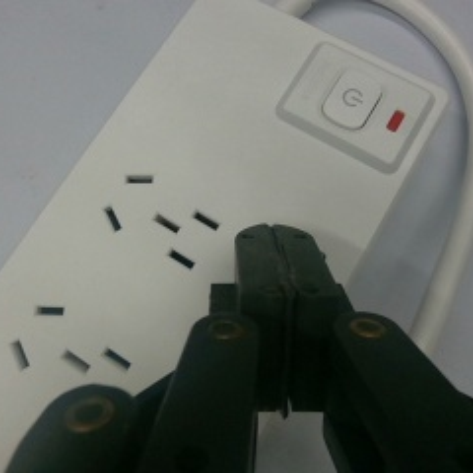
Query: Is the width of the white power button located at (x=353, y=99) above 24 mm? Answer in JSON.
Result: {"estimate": false}
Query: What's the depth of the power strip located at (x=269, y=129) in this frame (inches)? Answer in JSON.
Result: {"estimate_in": 4.9}
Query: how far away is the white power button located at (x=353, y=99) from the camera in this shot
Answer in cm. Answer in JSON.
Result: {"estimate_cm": 12.1}
